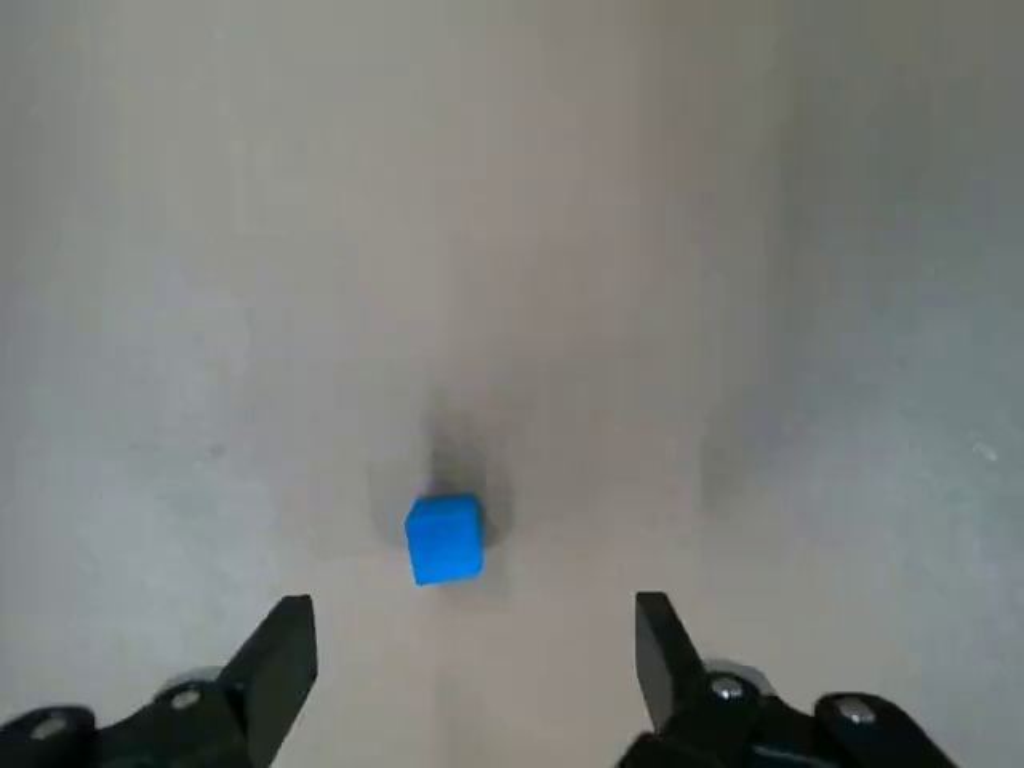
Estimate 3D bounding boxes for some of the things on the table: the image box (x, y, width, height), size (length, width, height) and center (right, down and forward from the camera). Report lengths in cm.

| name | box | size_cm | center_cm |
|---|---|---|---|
| blue cube | [405, 494, 80, 92] | [2.1, 2.1, 2.4] | [-1.8, 4.3, 18.3] |

